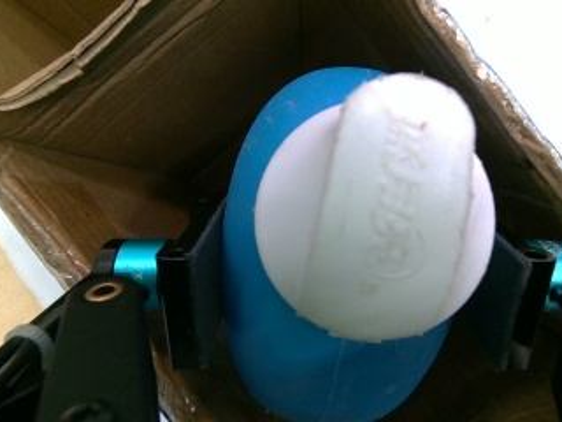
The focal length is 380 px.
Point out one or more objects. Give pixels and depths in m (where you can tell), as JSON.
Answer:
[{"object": "white cap", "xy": [374, 206]}, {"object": "blue bottle", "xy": [301, 352], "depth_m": 0.083}]

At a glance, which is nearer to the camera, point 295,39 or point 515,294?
point 515,294

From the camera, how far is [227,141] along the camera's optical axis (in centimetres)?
21.7

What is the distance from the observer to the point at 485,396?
0.426 feet

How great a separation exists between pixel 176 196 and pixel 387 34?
126mm

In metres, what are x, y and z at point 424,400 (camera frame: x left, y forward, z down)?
(-0.060, 0.156, 0.079)

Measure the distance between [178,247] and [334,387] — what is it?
46mm

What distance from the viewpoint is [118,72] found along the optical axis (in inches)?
3.83

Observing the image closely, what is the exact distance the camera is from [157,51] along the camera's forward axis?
0.10m

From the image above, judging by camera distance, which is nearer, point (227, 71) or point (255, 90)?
point (227, 71)

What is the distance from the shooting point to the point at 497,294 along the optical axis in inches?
3.16

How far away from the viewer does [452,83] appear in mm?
84

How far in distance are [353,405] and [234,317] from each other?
1.35 inches

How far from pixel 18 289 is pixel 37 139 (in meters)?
0.22

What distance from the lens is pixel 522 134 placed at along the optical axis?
7.4 centimetres

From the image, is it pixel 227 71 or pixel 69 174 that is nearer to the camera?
pixel 69 174

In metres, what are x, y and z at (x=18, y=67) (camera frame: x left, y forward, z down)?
(0.086, 0.130, -0.047)

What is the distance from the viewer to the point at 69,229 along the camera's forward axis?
0.289 ft
